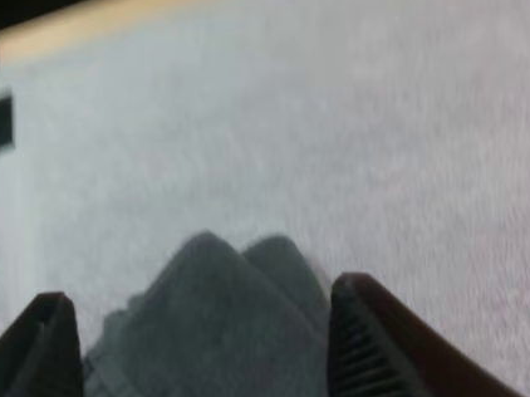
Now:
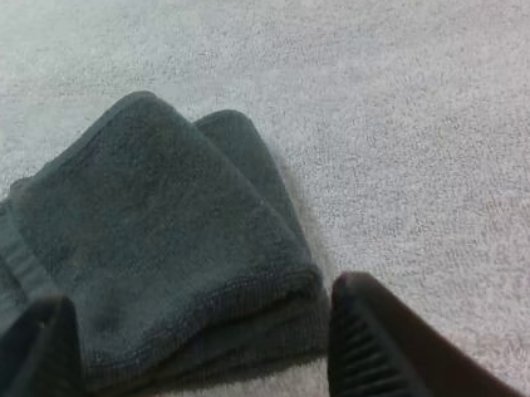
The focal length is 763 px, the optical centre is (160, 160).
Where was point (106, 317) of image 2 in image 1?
out of view
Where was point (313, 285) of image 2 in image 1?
out of view
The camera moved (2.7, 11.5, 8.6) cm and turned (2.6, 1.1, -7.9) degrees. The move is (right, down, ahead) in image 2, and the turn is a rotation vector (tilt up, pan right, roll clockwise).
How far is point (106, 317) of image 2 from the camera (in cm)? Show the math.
In image 1: out of view, so can't triangulate
Depth by eye ≈ 32.3 cm
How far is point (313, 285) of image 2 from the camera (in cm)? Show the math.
In image 1: out of view, so can't triangulate
Depth by eye ≈ 31.9 cm
